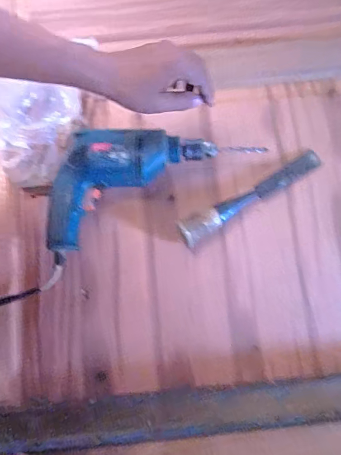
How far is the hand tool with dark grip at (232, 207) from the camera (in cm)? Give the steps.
Opposite edges: (183, 238), (314, 152)
Actual span ≈ 22.7 cm
Span in the image = √((314 - 183)² + (238 - 152)²) = 157 px
Focal length ≈ 350 px
Depth = focal length · actual span / span in the image = 350 · 22.7 / 157 = 50.6 cm
